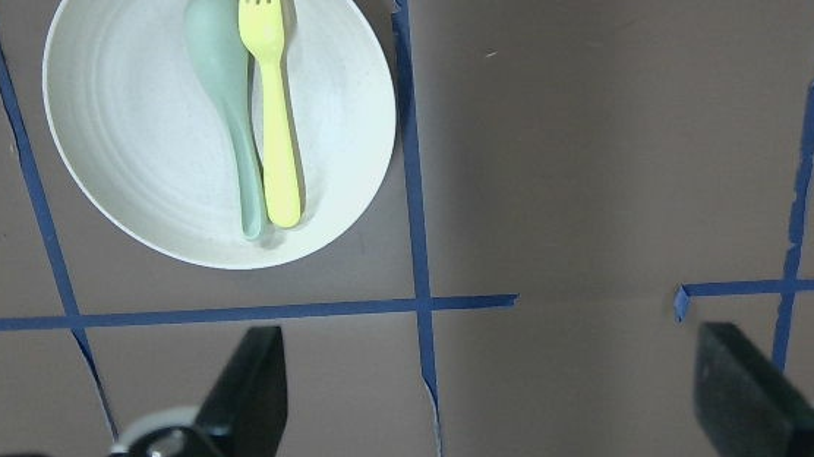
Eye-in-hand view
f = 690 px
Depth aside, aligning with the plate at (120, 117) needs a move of 20.6 centimeters to the left and 2.0 centimeters up.
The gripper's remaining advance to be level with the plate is 25.2 centimeters.
